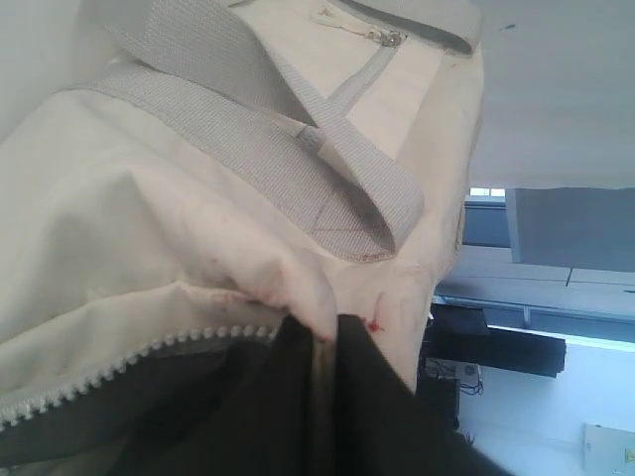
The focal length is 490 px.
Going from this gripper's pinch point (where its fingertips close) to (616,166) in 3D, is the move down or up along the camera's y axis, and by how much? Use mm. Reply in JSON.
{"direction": "up", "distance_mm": 102}

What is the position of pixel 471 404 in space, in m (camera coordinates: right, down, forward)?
(1.136, 1.377, 3.603)

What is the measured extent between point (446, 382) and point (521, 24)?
3372mm

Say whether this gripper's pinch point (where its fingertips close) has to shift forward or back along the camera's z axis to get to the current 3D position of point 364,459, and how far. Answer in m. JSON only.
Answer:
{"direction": "back", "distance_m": 0.055}

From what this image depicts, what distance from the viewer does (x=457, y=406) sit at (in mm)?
3506

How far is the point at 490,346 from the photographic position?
355.7cm

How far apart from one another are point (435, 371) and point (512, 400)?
0.560 meters

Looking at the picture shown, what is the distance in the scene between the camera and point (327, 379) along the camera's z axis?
9.7 centimetres

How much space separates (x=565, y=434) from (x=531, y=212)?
92.92 inches

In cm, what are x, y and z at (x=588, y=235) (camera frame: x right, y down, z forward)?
(103.5, 7.4, 187.4)

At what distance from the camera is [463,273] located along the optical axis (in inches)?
110.43

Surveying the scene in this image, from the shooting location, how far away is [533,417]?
347.6 cm

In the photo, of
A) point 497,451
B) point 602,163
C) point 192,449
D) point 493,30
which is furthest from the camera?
point 497,451

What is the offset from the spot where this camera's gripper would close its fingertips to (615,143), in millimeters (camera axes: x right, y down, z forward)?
(390, -127, 527)

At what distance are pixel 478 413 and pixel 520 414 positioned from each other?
28.2cm

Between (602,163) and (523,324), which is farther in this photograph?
(523,324)

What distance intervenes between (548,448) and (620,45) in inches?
143.25

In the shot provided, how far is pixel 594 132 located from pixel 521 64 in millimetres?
163

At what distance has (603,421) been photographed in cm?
334.9

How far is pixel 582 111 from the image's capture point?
0.606 m

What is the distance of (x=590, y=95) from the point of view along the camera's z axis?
0.580 m

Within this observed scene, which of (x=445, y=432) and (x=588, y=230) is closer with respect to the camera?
(x=445, y=432)

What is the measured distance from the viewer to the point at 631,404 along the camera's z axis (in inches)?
131.02

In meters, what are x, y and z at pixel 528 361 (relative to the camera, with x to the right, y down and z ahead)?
(1.495, 1.027, 3.476)

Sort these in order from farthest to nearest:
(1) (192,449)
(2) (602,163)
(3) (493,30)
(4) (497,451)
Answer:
(4) (497,451)
(2) (602,163)
(3) (493,30)
(1) (192,449)

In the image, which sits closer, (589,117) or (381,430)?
(381,430)

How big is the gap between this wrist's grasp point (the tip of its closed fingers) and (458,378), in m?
3.871
